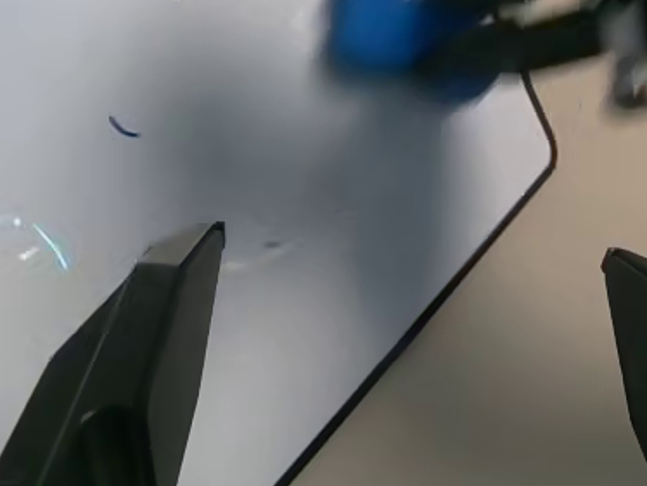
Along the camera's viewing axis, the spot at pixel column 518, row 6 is 27 centimeters out.
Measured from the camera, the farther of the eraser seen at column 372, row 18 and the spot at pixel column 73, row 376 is the eraser seen at column 372, row 18.
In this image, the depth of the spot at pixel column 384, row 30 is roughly 27 centimeters.
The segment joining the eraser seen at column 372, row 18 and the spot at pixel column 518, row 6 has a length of 6 centimeters.
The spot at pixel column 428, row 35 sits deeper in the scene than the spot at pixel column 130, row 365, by 19 centimeters.
